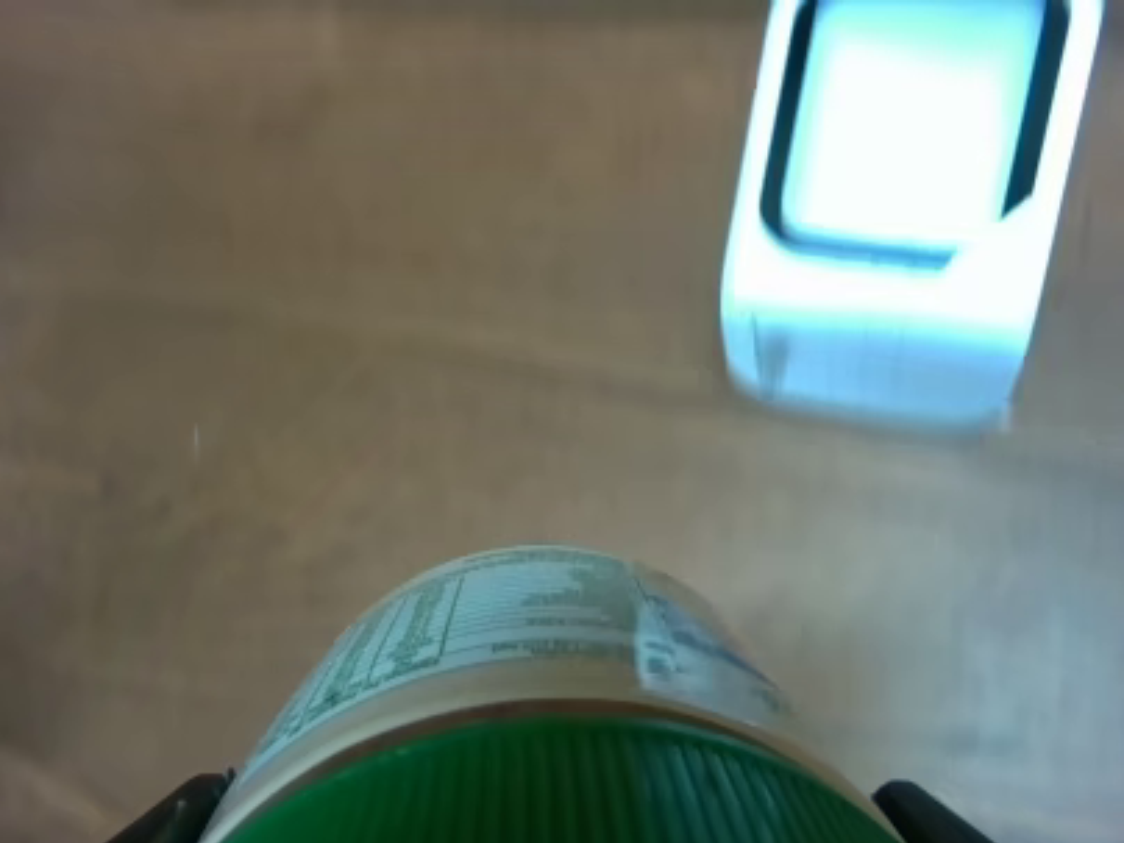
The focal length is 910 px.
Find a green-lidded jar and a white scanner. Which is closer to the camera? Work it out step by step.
Green-lidded jar: at (532, 819), depth ≈ 6.2 cm
White scanner: at (922, 93), depth ≈ 25.2 cm
Compare the depths: 6.2 < 25.2
Closer to the camera: green-lidded jar
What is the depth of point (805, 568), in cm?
30.5
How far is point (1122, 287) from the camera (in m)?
0.30
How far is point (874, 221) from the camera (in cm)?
25.9
